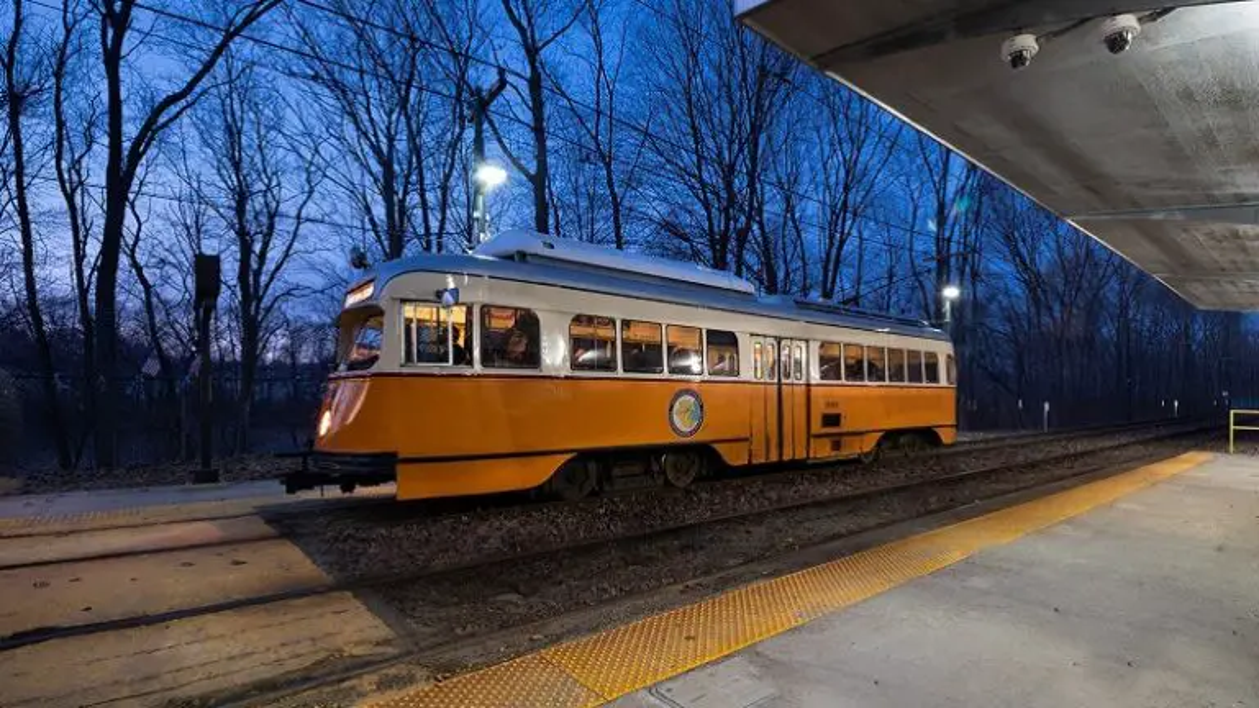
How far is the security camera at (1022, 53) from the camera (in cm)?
518.8
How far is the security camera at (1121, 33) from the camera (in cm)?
482.0
